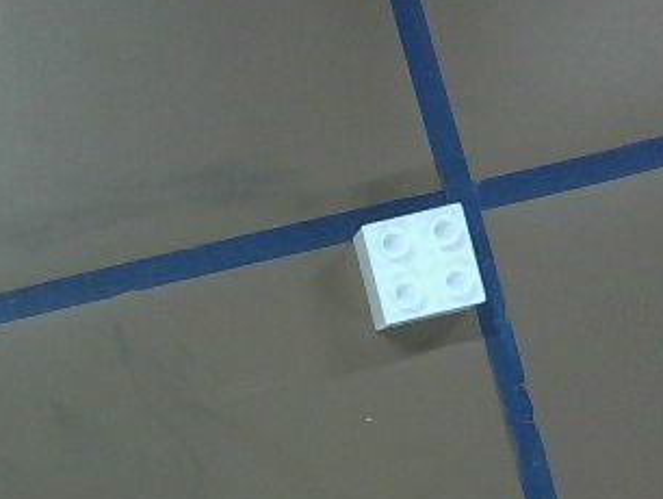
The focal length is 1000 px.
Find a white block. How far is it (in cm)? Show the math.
Pixel: (419, 270)
Endpoints: (365, 279), (472, 252)
Size in the image = √((472 - 365)² + (279 - 252)²) = 110 px
Physical size ≈ 3.4 cm
Depth = focal length × physical size / size in the image = 1000 × 3.4 / 110 = 30.9 cm
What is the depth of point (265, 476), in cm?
32.2
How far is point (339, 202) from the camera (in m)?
0.330
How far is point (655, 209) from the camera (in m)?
0.329
